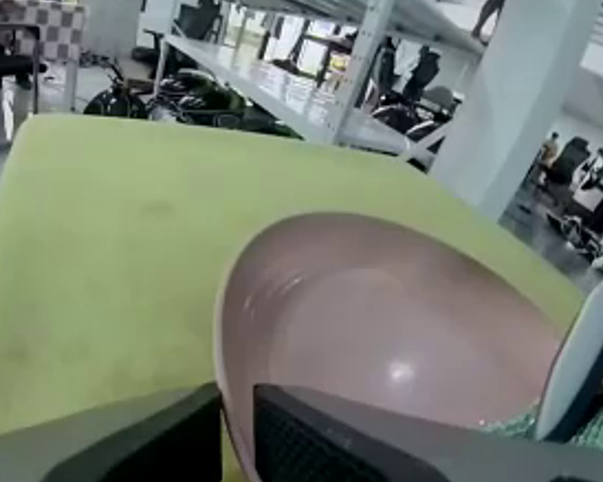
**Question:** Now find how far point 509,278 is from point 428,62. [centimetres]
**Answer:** 545.2

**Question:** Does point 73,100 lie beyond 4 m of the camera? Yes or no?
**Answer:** no

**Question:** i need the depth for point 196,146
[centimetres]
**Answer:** 34.0

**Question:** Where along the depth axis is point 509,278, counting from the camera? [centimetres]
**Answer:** 38.7

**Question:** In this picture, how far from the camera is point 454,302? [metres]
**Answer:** 0.196

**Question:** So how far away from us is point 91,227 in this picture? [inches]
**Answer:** 7.1

